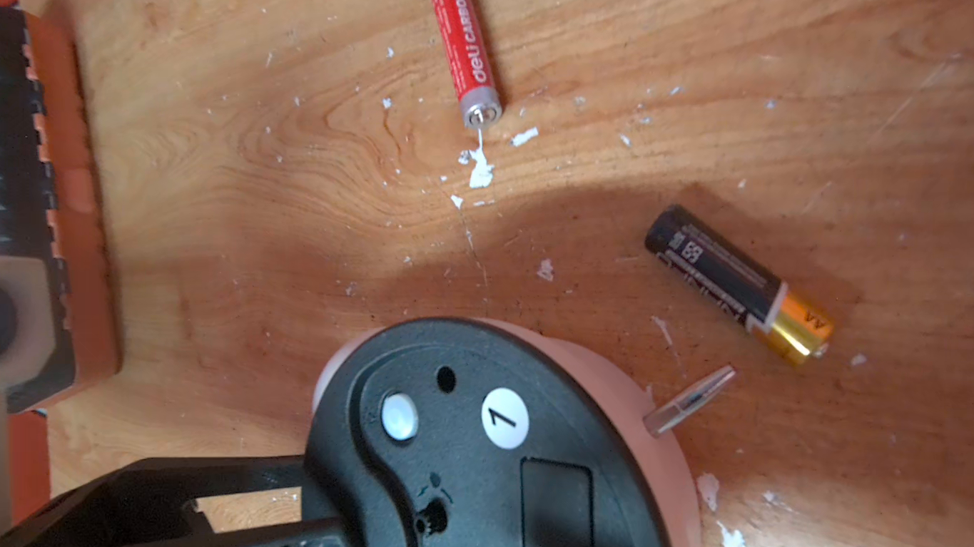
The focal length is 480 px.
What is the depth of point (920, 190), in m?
0.11
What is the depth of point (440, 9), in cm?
16.4
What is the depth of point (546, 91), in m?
0.16
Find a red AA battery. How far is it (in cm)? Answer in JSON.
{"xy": [469, 62], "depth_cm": 15.9}
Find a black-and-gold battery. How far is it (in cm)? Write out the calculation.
Location: (749, 291)
Opposite edges: (657, 219), (824, 352)
Size in pixels = √((824 - 657)² + (352 - 219)²) = 213 px
Real size ≈ 4.9 cm
Depth = focal length × real size / size in pixels = 480 × 4.9 / 213 = 11.0 cm
